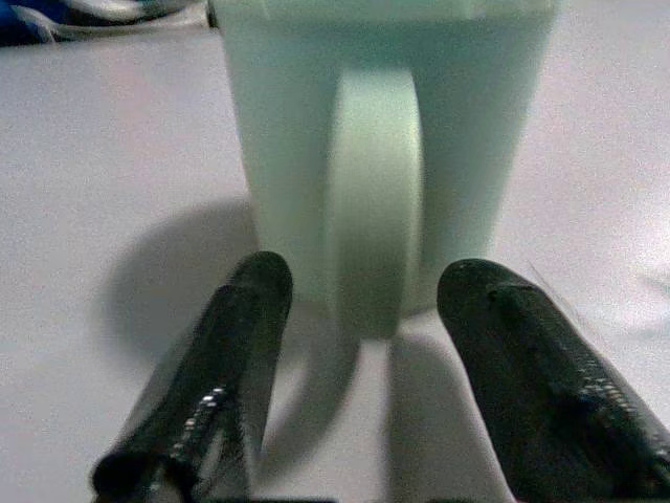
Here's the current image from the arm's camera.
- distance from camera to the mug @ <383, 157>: 6.8 centimetres
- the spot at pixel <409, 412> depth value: 10.2 centimetres
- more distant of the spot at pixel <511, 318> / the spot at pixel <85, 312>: the spot at pixel <85, 312>
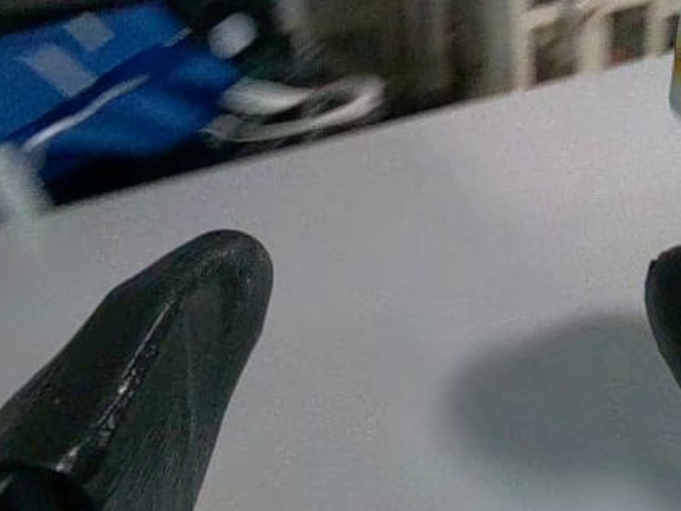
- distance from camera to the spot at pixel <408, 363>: 30.1 centimetres
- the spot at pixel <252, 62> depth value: 81.3 centimetres
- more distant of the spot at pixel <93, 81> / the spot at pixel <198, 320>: the spot at pixel <93, 81>
